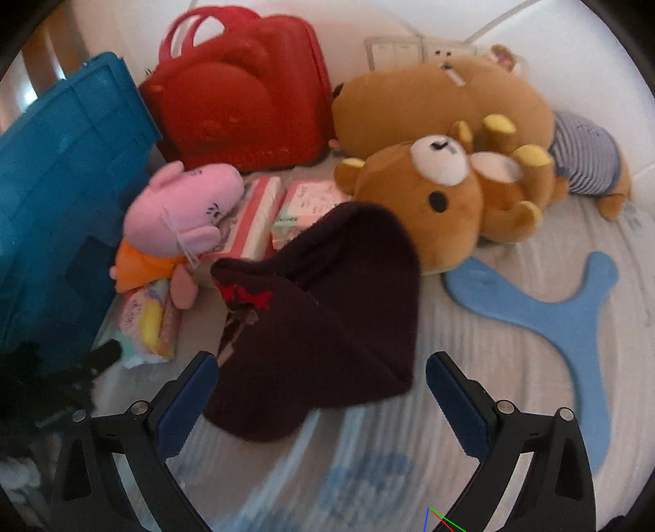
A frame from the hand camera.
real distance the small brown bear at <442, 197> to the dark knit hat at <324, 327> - 11 centimetres
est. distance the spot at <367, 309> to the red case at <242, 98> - 28 centimetres
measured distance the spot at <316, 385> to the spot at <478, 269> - 17 centimetres
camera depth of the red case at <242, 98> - 23 centimetres
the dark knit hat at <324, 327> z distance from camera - 13 centimetres
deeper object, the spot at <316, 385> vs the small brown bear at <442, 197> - the small brown bear at <442, 197>
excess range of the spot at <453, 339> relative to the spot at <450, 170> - 3 centimetres
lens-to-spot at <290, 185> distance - 25 centimetres
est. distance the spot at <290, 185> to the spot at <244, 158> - 13 centimetres
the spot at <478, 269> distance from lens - 19 centimetres
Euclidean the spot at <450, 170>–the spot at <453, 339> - 12 centimetres
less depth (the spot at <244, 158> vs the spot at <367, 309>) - the spot at <367, 309>
